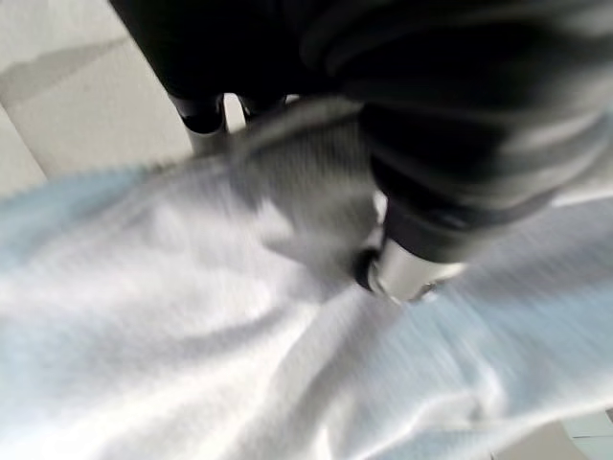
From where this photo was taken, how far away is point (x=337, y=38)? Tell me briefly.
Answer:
Point (x=337, y=38) sits 5.4 cm from the camera.
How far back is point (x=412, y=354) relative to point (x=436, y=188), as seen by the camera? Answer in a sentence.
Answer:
Along the optical axis, point (x=412, y=354) is offset behind point (x=436, y=188) by 4.7 cm.
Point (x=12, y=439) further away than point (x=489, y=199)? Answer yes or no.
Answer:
yes
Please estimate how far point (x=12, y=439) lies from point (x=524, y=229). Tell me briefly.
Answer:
The distance of point (x=12, y=439) from point (x=524, y=229) is about 19.3 cm.
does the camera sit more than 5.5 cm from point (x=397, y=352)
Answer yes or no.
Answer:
yes
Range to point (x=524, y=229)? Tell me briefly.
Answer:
By my estimate, point (x=524, y=229) is 10.5 cm from the camera.
